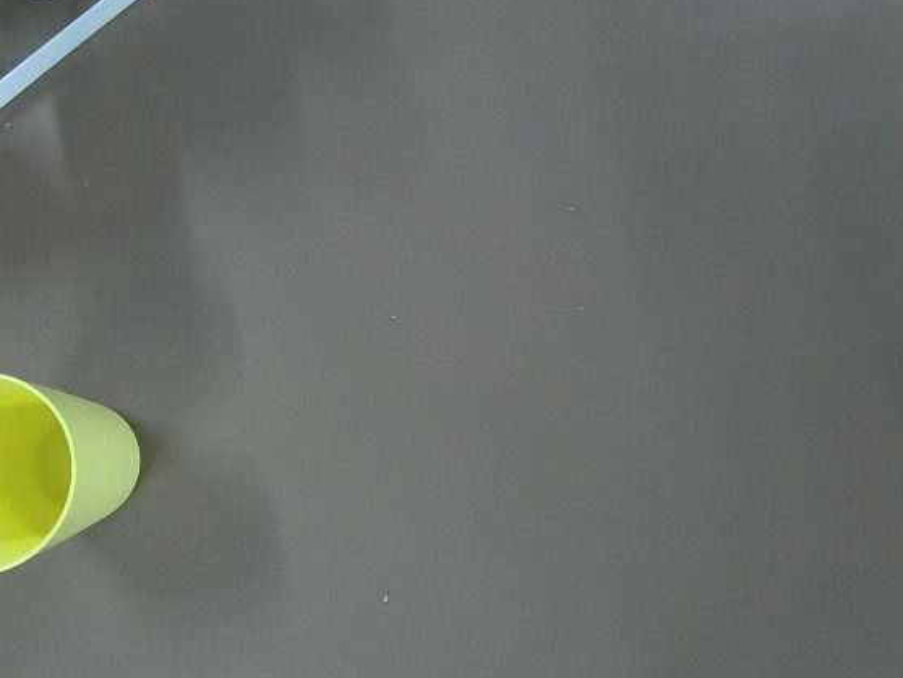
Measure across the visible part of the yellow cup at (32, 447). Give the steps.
Actual span ≈ 7.0 cm
Edges: (32, 385), (32, 557)
Apparent span = 557 − 385 = 172 px
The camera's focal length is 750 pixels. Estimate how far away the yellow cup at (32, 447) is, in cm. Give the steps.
Distance = focal length × actual span ÷ apparent span = 750 × 7.0 ÷ 172 = 30.5 cm
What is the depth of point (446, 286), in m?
0.359
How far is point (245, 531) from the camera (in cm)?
35.2
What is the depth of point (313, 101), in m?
0.368
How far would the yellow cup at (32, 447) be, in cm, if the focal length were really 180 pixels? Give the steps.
Distance = focal length × actual span ÷ apparent span = 180 × 7.0 ÷ 172 = 7.3 cm
